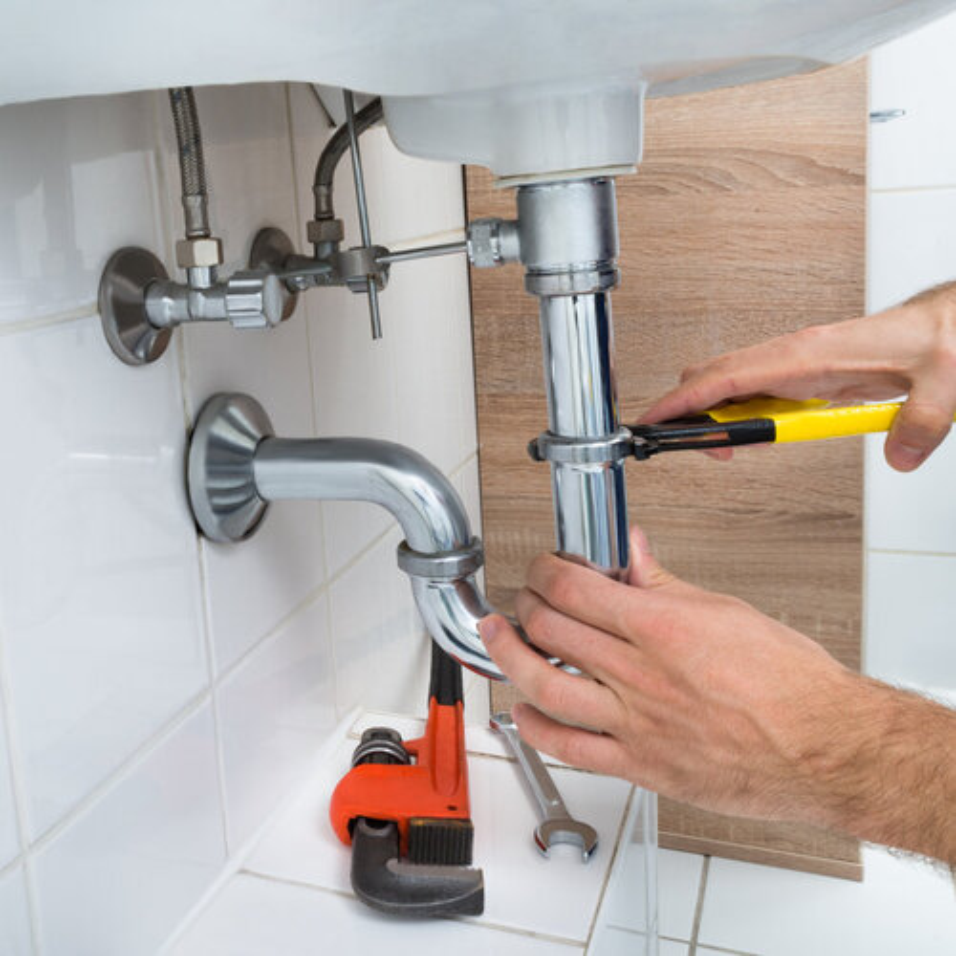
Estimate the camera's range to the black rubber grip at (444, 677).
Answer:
88.4 cm
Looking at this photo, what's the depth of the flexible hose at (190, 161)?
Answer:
72.4 cm
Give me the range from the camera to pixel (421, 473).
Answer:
79.4 cm
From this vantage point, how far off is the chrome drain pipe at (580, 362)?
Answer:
71.5 cm
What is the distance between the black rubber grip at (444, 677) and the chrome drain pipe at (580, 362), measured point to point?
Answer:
23.9 cm
